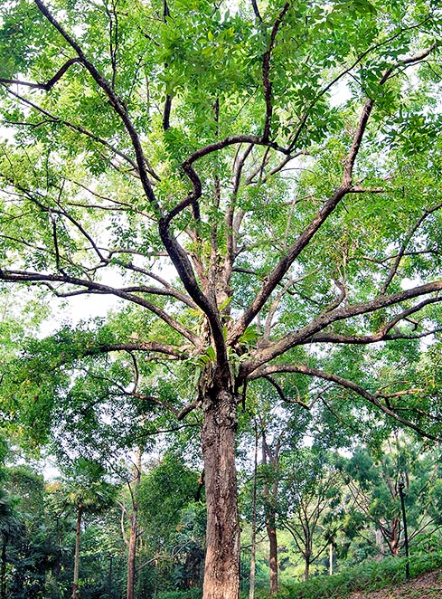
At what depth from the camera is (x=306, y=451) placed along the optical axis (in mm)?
16635

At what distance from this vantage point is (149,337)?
10.7 m

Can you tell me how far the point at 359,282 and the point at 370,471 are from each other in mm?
10344

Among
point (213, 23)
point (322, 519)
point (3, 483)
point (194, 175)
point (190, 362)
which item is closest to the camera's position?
point (213, 23)

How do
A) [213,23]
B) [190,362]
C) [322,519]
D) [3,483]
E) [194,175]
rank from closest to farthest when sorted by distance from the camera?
[213,23]
[194,175]
[190,362]
[3,483]
[322,519]

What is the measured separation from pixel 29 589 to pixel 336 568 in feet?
57.9

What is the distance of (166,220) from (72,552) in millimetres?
22872

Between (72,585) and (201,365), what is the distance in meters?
19.9

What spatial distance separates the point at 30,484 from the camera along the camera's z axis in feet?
80.6

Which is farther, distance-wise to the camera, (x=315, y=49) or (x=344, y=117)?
(x=344, y=117)

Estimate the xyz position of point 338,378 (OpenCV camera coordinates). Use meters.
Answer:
(1.93, 1.30, 7.99)

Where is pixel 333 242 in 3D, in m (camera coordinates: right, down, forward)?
(1.97, -0.98, 8.66)

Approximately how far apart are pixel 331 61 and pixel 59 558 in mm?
24172

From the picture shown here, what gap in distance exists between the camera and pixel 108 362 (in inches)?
407

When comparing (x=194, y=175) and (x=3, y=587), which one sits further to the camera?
(x=3, y=587)

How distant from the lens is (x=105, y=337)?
8.48 m

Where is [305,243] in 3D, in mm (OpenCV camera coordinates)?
(1173, -769, 6885)

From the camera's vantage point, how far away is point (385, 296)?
288 inches

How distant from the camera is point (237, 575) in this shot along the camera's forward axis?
6578 mm

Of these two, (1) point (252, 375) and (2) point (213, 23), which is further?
(1) point (252, 375)

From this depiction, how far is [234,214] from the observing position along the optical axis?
10.2 m

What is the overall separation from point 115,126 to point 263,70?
116 inches

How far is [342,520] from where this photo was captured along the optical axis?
18.0 meters
